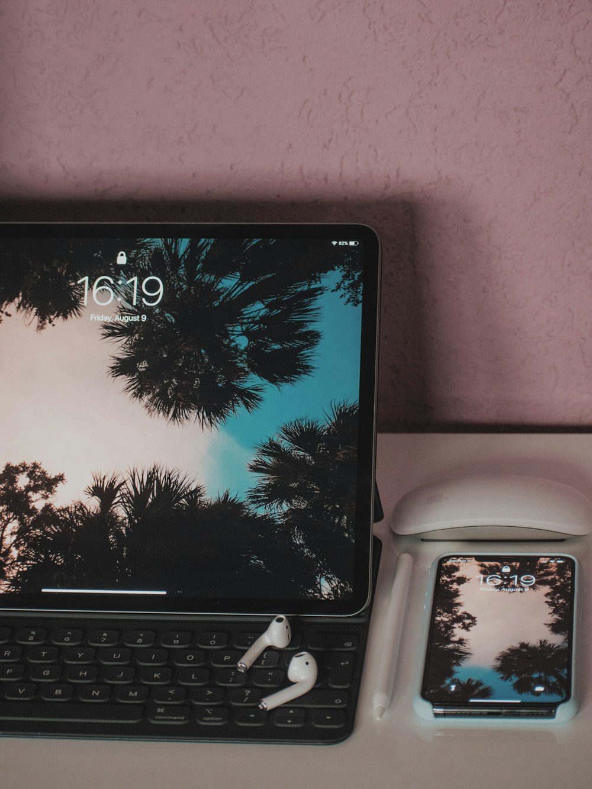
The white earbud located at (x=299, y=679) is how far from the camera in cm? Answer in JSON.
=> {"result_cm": 43.6}
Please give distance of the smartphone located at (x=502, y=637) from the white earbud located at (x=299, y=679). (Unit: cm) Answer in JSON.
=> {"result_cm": 10.3}
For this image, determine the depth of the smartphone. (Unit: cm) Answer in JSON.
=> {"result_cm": 44.9}
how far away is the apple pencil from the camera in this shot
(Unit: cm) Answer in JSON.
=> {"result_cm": 46.2}
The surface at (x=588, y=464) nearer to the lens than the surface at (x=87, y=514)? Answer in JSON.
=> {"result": false}
